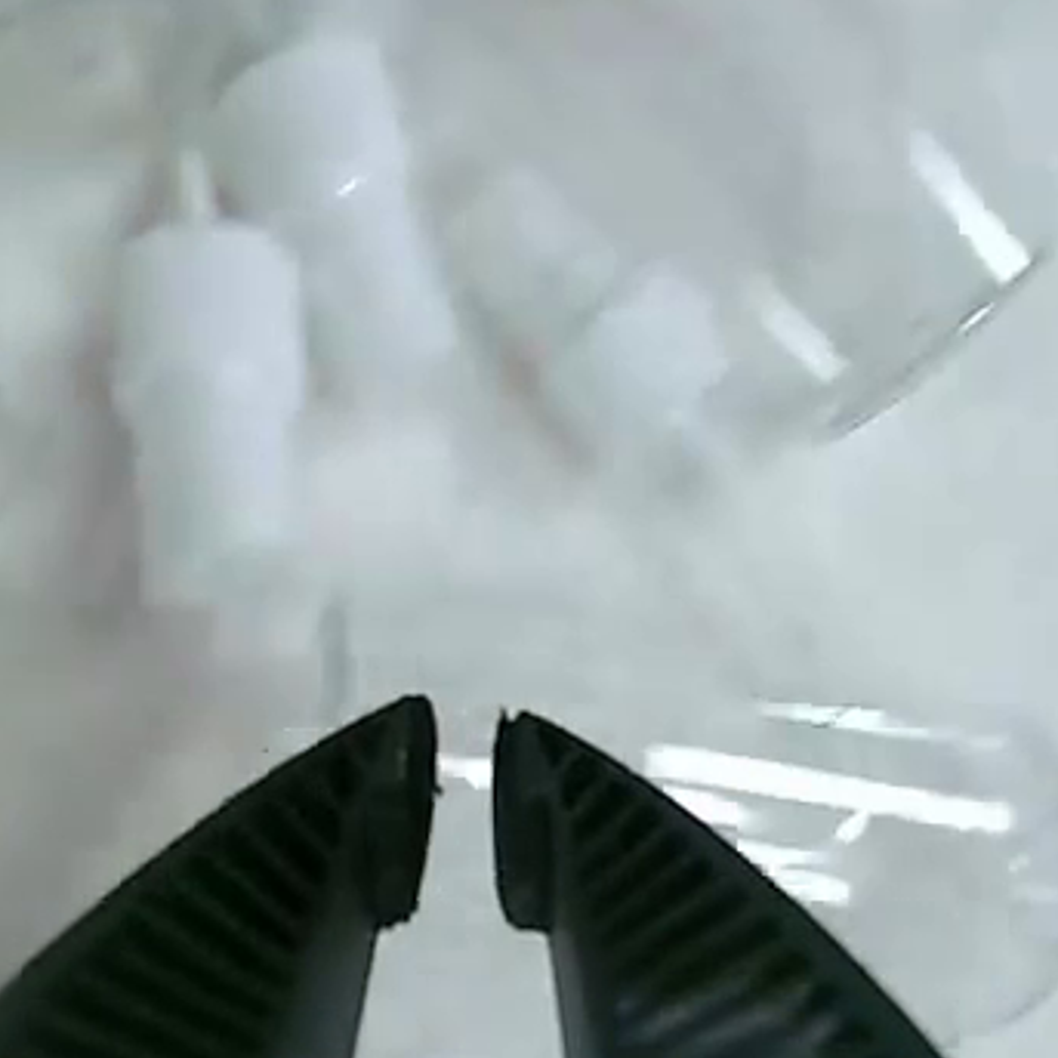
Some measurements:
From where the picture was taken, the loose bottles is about 207 mm away.
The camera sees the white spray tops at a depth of 172 mm.
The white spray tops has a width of 23 mm.
